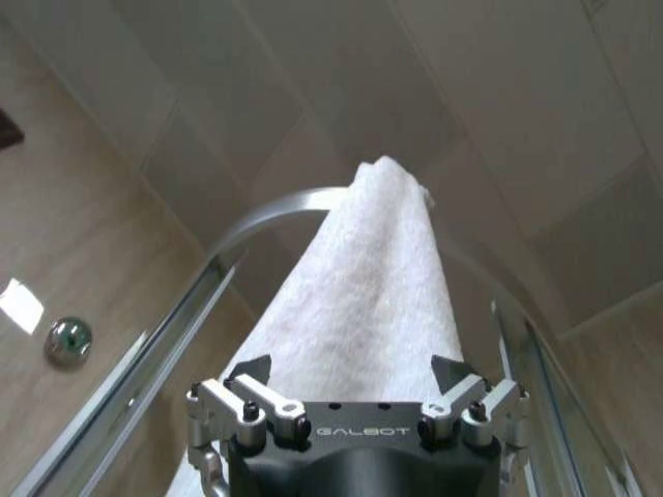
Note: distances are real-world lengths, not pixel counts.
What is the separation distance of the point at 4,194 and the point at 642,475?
147.4 centimetres

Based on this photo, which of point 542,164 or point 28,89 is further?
point 28,89

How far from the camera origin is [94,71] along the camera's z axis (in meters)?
1.031

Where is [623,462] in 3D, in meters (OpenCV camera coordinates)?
(0.533, 0.290, 0.641)

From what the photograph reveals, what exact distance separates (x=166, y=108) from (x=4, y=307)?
550 mm

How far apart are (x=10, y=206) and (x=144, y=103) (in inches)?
15.50

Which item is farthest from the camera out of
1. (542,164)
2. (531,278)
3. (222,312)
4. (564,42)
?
(222,312)

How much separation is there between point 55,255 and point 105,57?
1.536ft

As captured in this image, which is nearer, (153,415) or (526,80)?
(526,80)

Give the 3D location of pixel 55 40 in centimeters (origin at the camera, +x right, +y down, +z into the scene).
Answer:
(-85.3, -48.6, 101.5)

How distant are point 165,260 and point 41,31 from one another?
0.618 m

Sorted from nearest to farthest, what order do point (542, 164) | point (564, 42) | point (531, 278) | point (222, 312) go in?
1. point (564, 42)
2. point (542, 164)
3. point (531, 278)
4. point (222, 312)

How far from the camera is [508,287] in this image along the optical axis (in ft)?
1.845

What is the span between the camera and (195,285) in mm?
677

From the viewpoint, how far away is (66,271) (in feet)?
2.834

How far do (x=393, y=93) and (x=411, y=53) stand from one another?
8.1 cm

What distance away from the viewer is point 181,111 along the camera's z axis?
101.8 cm

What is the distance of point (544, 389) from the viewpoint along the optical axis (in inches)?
19.55

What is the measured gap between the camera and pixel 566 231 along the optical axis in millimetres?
846

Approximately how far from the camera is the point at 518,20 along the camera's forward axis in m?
0.730

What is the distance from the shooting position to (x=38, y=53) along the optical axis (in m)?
1.042

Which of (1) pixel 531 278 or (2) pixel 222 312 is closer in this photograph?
(1) pixel 531 278

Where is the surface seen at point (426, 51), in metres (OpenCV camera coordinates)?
(0.208, -0.363, 0.800)
